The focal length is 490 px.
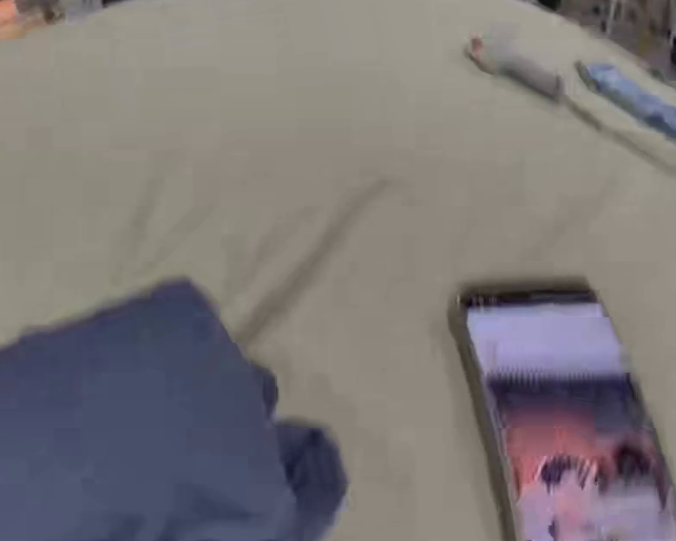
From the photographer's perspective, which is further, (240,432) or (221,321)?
(221,321)

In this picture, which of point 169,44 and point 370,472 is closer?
point 370,472

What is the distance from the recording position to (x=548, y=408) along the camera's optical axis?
0.181 metres

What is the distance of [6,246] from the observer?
0.835ft

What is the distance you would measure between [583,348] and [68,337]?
225mm

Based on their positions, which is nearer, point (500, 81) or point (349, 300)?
point (349, 300)

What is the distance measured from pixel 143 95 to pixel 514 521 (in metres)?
0.439

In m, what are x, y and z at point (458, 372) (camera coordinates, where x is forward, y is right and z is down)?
(0.198, 0.050, 0.039)

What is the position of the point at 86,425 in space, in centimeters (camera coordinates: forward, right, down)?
(15.9, -9.2, 5.7)

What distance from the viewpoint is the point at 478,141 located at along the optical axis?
0.350 meters

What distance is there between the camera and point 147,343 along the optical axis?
0.621 ft

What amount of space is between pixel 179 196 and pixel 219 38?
14.60 inches

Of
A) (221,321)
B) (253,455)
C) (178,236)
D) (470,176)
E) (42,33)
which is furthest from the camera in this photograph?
(42,33)

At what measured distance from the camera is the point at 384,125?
1.186 feet

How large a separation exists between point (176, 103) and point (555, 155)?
0.303 m

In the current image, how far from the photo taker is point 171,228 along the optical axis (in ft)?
0.862

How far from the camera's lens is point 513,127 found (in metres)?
0.374

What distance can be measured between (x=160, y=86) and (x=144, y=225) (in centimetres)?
24.0

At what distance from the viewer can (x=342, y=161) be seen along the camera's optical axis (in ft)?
1.044

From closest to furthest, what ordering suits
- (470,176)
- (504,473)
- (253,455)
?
(253,455) → (504,473) → (470,176)

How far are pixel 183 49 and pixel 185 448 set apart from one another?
524mm

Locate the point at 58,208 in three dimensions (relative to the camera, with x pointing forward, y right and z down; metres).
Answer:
(0.284, -0.176, -0.046)

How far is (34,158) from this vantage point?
0.344m
